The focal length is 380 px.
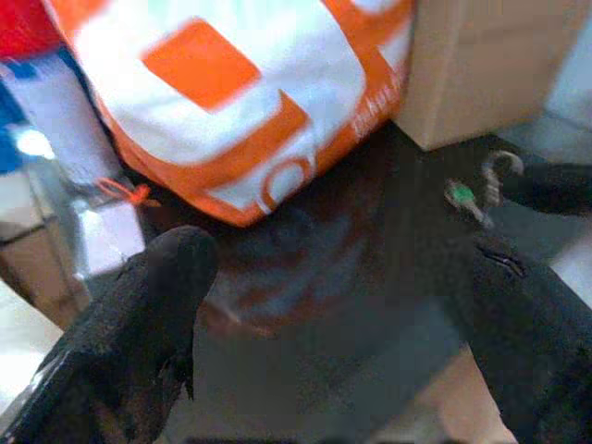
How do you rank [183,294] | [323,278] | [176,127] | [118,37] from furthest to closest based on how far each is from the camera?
1. [323,278]
2. [176,127]
3. [118,37]
4. [183,294]

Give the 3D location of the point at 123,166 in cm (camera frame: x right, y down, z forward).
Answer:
(-18.6, -5.9, 39.7)

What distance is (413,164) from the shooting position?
0.420 meters

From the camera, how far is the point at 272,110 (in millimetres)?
295

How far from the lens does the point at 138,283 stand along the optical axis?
2.68 inches

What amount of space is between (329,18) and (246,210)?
0.564 ft

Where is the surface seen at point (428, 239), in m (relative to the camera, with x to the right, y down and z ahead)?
(0.121, 0.017, 0.355)

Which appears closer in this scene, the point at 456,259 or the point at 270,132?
the point at 456,259

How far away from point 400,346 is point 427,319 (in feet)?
0.109

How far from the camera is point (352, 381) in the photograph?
0.282 m

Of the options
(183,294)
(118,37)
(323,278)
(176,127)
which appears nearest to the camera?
(183,294)

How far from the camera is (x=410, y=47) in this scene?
1.235 ft

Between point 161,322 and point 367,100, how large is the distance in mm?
338

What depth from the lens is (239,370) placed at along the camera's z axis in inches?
11.33

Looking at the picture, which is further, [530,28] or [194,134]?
[530,28]

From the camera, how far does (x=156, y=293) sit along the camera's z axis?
0.069 meters

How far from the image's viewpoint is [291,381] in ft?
0.928

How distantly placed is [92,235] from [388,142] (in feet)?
1.077

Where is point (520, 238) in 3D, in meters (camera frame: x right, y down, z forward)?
(0.207, 0.016, 0.352)

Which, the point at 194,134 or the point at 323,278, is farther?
the point at 323,278

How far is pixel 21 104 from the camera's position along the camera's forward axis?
320mm

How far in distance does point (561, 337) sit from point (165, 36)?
25.3cm

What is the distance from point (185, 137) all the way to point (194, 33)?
0.239 feet
